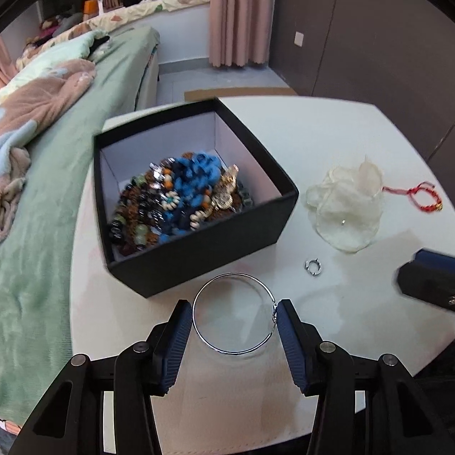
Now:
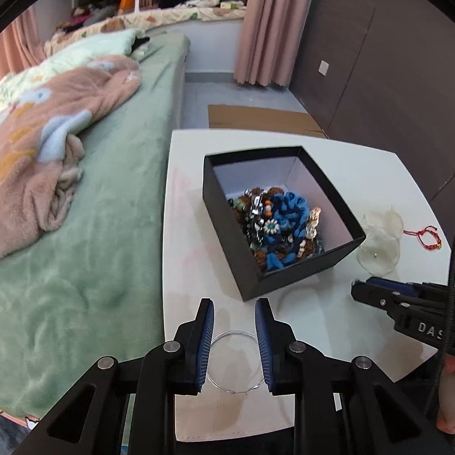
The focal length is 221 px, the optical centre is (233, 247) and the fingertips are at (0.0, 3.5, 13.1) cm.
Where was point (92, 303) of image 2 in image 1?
[23, 306]
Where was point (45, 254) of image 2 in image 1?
out of view
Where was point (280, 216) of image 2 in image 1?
[184, 186]
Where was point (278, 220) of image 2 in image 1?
[181, 191]
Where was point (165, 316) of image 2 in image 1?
[72, 314]
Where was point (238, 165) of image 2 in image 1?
[137, 137]
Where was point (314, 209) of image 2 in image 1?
[231, 168]
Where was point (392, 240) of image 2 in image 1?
[367, 200]
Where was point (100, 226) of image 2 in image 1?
[31, 230]
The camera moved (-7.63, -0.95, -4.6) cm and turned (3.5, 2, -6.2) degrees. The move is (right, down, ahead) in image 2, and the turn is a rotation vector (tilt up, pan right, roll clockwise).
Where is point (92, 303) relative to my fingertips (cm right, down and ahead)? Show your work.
Match in image 1: (23, 306)
Lens distortion: too large to triangulate
Depth ≈ 16.4 cm
Right of the camera ≈ -12.6 cm
Down from the camera ≈ 5.0 cm
From the fingertips = (right, down, depth) − fingertips = (-12.6, 5.0, 16.4) − (0.0, 3.5, 13.1) = (-12.6, 1.5, 3.3) cm
Would closing now pinch that exact spot? no
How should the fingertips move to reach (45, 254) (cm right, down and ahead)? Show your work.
Match in image 1: out of view, so can't triangulate
Depth ≈ 17.4 cm
Right of the camera ≈ -20.2 cm
Down from the camera ≈ 0.7 cm
From the fingertips = (right, down, depth) − fingertips = (-20.2, 0.7, 17.4) − (0.0, 3.5, 13.1) = (-20.2, -2.8, 4.3) cm
Would closing now pinch that exact spot? no
